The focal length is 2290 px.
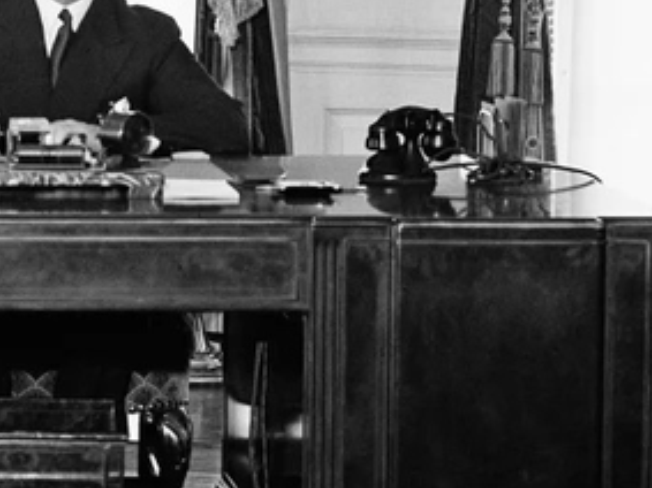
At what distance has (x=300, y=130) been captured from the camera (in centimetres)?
737

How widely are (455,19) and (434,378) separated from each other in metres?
3.59

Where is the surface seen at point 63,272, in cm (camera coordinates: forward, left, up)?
(375, 43, -5)

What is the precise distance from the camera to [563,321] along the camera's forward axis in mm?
3915

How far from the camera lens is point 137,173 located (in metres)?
4.27

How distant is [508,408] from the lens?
392cm

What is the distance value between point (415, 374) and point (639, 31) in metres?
3.80

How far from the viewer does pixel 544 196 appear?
13.9 feet

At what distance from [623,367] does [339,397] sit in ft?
1.56

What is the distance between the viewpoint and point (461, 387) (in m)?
3.90

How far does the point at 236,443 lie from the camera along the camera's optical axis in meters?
4.83

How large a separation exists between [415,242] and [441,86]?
139 inches

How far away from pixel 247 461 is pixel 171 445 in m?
0.17

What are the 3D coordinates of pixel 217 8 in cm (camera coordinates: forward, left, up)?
(682, 32, 70)

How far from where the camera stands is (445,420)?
390cm

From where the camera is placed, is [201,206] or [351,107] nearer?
[201,206]

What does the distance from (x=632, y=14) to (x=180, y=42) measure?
259 cm

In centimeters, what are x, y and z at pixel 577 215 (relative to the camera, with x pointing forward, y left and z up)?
(397, -42, 5)

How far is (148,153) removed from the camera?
459 cm
